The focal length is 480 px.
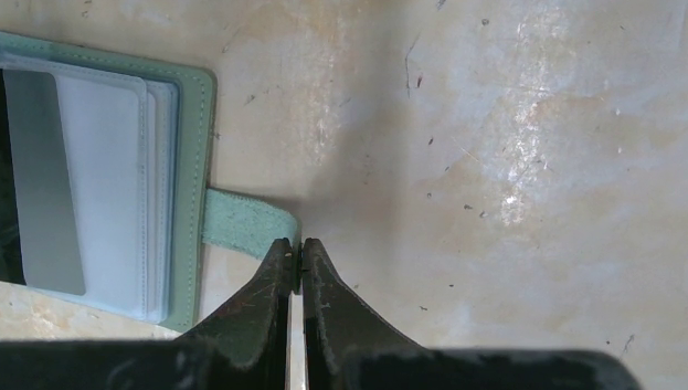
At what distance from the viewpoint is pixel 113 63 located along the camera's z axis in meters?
0.154

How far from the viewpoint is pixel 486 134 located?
0.147 m

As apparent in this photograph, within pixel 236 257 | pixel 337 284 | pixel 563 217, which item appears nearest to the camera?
pixel 337 284

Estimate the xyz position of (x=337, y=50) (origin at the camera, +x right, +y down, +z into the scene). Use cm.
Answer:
(-0.2, -4.4, 14.4)

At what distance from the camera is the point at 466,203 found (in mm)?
156

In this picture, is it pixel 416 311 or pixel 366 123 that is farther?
pixel 416 311

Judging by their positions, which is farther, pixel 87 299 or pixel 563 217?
pixel 87 299

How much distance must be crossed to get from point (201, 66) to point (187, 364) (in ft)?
0.444

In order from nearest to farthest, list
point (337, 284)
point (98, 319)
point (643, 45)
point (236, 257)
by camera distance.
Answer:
point (337, 284) → point (643, 45) → point (236, 257) → point (98, 319)

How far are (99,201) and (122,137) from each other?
0.088 ft

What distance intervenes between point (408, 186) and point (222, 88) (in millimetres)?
68

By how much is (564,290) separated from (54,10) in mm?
193

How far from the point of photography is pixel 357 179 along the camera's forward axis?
158 millimetres

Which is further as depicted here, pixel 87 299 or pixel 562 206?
pixel 87 299

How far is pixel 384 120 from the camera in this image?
150mm

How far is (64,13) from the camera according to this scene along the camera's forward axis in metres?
0.151

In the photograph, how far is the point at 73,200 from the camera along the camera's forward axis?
16.5 centimetres

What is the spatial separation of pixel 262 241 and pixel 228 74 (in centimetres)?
5.9

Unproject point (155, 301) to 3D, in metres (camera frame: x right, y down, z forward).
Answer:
(-0.072, 0.041, 0.179)

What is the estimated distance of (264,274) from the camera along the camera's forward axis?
0.359 feet

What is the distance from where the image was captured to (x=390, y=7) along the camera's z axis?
5.42 inches

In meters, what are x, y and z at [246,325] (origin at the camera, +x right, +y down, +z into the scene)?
(-0.017, 0.022, 0.081)

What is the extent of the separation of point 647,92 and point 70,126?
178 mm
